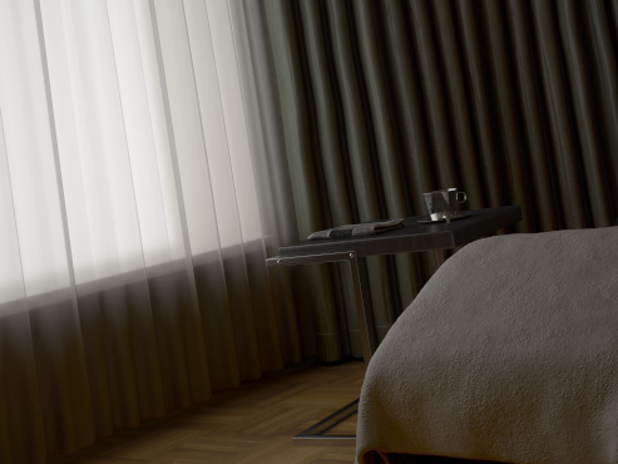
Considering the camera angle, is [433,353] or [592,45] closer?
[433,353]

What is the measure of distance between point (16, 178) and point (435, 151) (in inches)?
59.9

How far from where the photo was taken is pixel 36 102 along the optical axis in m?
3.17

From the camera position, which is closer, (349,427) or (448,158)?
(349,427)

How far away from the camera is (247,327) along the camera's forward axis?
12.4 feet

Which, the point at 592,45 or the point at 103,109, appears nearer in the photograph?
the point at 103,109

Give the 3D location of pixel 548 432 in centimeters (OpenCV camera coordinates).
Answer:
(41, 34, 196)

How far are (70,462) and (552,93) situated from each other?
6.85 ft

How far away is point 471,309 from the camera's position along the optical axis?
7.27 ft

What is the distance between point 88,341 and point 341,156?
115cm

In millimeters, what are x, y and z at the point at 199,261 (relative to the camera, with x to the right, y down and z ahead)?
(-356, 92, 3679)

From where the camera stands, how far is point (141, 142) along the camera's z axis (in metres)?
3.48

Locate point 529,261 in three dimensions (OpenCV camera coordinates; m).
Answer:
(0.45, 0.06, 2.30)

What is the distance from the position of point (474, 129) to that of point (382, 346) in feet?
6.35

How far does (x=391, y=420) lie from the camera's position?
218 centimetres

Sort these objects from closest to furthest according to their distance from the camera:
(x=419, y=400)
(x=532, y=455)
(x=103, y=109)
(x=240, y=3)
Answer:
(x=532, y=455)
(x=419, y=400)
(x=103, y=109)
(x=240, y=3)

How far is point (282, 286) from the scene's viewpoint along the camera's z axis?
393cm

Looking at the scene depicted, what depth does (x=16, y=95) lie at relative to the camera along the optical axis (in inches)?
123

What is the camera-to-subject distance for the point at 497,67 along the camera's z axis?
4006 mm

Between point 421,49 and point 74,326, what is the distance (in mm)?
1570

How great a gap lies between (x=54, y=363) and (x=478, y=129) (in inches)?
67.8

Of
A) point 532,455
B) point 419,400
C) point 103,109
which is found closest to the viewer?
point 532,455

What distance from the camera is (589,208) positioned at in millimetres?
4124
